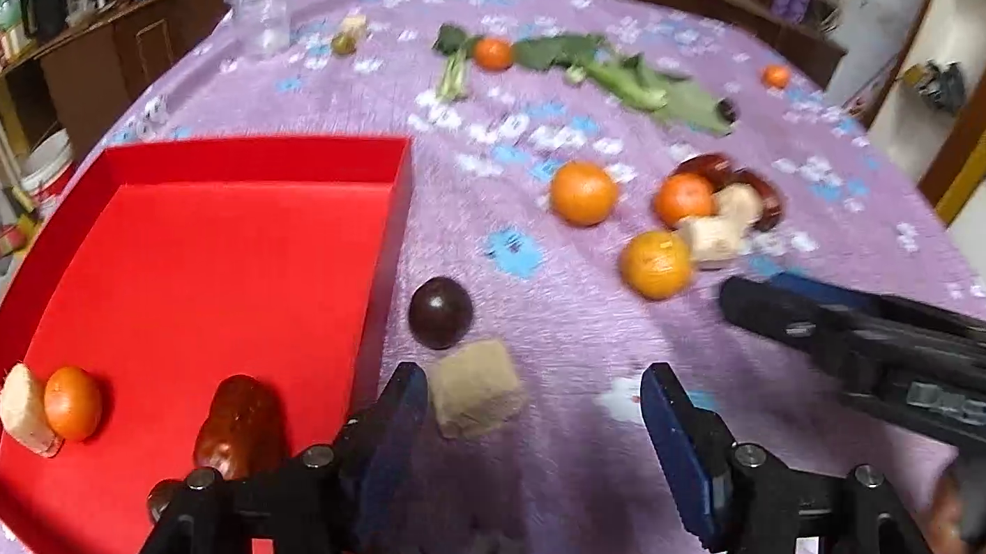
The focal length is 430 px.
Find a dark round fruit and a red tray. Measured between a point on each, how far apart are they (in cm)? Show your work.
Dark round fruit: at (440, 311), depth ≈ 15.9 cm
Red tray: at (188, 264), depth ≈ 16.7 cm
Difference in the image plane ≈ 14.3 cm
Depth difference = 16.7 − 15.9 = 0.8 cm
Straight-line distance = √(difference in the image plane² + depth difference²) = √(14.3² + 0.8²) = 14.3 cm
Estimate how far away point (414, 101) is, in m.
0.292
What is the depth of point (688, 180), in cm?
22.9
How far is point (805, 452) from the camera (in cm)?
15.4
